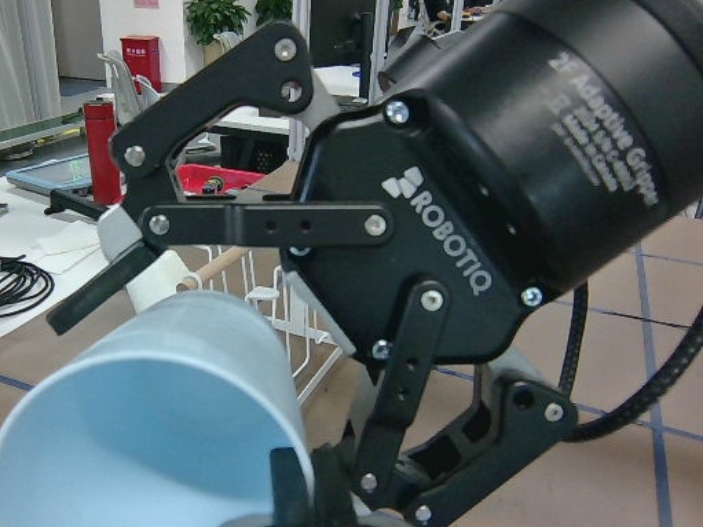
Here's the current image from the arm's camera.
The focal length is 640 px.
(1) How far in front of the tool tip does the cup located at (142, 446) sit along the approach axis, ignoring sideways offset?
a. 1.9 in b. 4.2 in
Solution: a
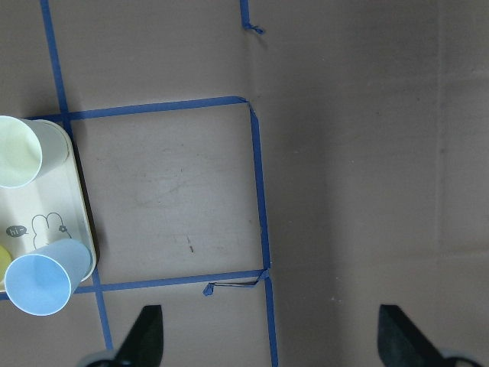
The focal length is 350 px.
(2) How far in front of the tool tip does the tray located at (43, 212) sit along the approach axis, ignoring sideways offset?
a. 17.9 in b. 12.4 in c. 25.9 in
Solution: b
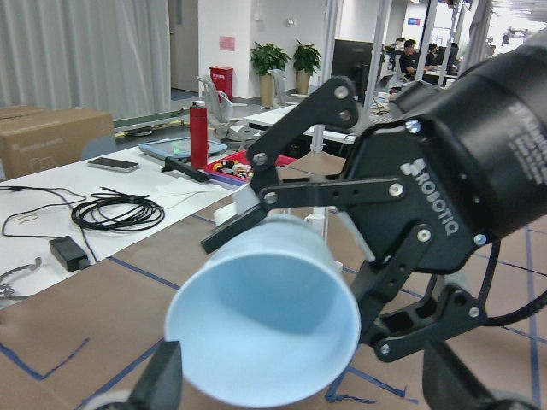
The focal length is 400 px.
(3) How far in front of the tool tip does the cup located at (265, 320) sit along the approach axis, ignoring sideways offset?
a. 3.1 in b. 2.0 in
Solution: b
